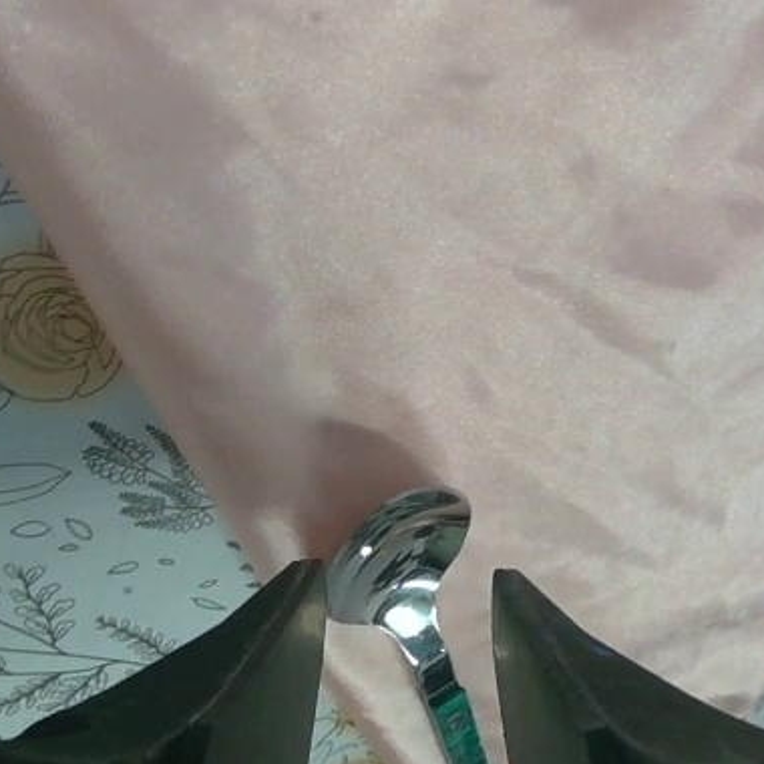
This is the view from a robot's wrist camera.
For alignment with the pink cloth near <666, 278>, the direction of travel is right.
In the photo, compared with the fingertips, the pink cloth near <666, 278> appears higher.
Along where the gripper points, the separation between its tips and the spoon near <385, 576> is 2.0 cm.
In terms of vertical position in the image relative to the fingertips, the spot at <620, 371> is further up.
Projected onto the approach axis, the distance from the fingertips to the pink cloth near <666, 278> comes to 8.6 cm.
